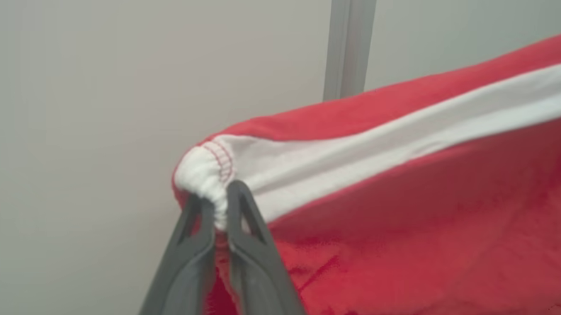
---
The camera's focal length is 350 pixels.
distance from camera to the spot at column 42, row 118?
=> Approximately 0.258 m
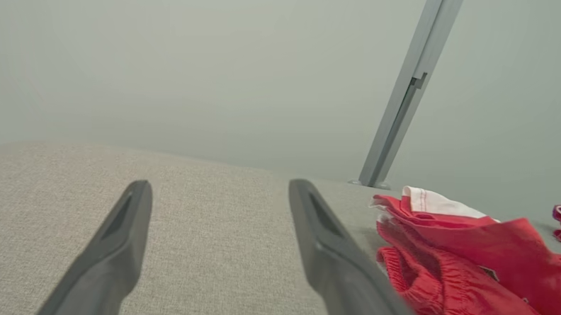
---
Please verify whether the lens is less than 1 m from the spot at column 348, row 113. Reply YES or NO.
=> YES
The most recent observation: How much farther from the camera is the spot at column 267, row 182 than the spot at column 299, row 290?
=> Approximately 0.174 m
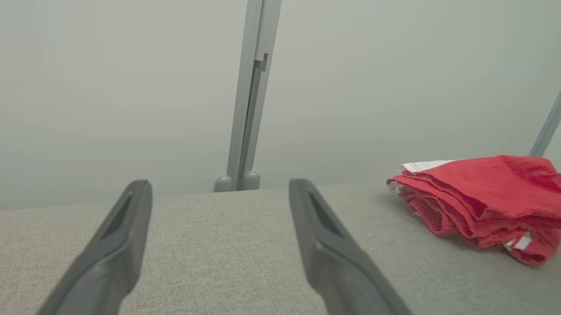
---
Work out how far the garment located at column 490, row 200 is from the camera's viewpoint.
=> Approximately 0.396 m
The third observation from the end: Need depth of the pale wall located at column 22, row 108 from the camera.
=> Approximately 0.247 m
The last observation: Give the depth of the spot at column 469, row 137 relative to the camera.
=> Approximately 1.070 m
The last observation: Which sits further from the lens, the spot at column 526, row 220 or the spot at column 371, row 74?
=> The spot at column 371, row 74
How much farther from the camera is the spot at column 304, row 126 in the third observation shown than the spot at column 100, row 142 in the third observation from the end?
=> 0.511 m
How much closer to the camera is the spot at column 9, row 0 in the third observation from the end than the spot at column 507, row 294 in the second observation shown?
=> 0.043 m
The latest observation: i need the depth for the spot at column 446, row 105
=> Approximately 0.973 m
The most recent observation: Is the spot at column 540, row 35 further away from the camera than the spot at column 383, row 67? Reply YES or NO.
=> YES
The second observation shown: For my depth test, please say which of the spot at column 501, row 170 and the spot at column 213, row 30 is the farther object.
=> The spot at column 501, row 170
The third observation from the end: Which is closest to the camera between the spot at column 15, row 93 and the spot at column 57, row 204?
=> The spot at column 15, row 93
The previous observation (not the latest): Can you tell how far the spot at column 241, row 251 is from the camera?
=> Approximately 0.304 m
